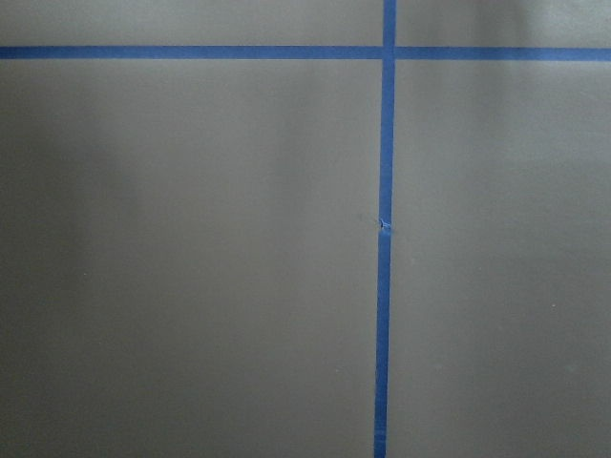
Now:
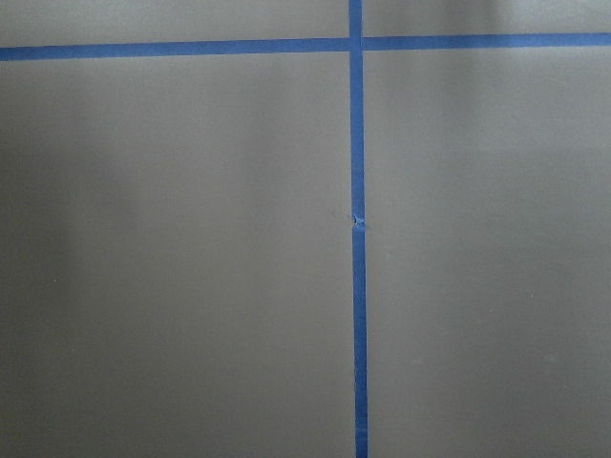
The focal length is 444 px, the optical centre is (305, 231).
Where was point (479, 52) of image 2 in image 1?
[510, 65]
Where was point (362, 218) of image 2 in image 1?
[389, 223]
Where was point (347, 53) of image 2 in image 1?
[380, 62]
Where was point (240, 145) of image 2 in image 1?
[271, 147]
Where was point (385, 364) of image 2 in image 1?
[406, 368]
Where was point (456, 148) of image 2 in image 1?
[484, 157]
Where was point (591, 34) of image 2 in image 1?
out of view
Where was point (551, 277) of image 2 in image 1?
[573, 287]
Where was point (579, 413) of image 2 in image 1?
[597, 424]
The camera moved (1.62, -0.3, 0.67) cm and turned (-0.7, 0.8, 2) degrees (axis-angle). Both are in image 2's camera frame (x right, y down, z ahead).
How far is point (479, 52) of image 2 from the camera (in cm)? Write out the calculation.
In image 1: (510, 65)
Lens distortion: small
Without the rotation = (510, 65) rotated by (0.7, -0.8, -2) degrees = (497, 53)
Shift in x = 497 - 479 = 18 px
Pixels from centre = 497 - 305 = 192 px
Depth = (focal length * move right - pixels from centre * move ahead) / shift = (444 * 1.62 - 192 * 0.67) / 18 = (719.28 - 128.64) / 18 = 590.64 / 18 = 32.8 cm
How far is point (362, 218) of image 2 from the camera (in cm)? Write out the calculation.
In image 1: (389, 223)
Lens distortion: small
Without the rotation = (389, 223) rotated by (0.7, -0.8, -2) degrees = (382, 215)
Shift in x = 382 - 362 = 20 px
Pixels from centre = 382 - 305 = 77 px
Depth = (focal length * move right - pixels from centre * move ahead) / shift = (444 * 1.62 - 77 * 0.67) / 20 = (719.28 - 51.59) / 20 = 667.69 / 20 = 33.4 cm
